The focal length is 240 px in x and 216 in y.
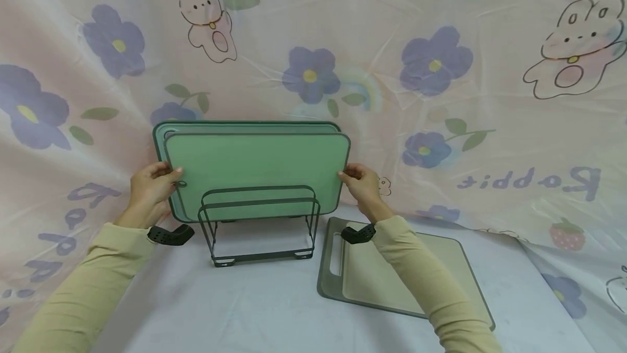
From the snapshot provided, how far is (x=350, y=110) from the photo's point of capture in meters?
0.520

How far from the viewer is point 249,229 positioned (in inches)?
26.07

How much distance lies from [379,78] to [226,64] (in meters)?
0.307

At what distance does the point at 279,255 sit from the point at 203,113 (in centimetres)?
43.7

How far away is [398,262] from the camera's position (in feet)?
1.240

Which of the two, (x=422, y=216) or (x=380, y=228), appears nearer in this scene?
(x=380, y=228)

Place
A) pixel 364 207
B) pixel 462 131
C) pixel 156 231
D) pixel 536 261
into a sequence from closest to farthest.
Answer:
pixel 156 231
pixel 364 207
pixel 462 131
pixel 536 261

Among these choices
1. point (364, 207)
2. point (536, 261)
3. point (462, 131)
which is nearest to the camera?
point (364, 207)

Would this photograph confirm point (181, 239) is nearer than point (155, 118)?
Yes

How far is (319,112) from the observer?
0.531 metres

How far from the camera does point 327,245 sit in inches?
24.37

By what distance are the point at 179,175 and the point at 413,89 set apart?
46.7 cm

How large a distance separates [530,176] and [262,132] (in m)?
0.603

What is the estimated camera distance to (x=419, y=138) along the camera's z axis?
526 millimetres

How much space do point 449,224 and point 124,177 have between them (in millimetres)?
835

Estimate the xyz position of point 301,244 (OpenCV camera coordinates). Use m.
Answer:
(-0.032, 0.196, 0.630)

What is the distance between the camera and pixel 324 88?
492 mm

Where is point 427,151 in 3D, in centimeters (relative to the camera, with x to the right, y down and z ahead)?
(25.6, -6.1, 54.7)

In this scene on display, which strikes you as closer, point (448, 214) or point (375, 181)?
point (375, 181)

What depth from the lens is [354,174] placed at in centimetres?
54.0

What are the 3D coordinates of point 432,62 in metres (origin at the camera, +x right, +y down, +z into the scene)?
(0.205, -0.217, 0.420)

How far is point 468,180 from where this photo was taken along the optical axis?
0.592 m

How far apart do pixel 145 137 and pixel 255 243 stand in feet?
1.217
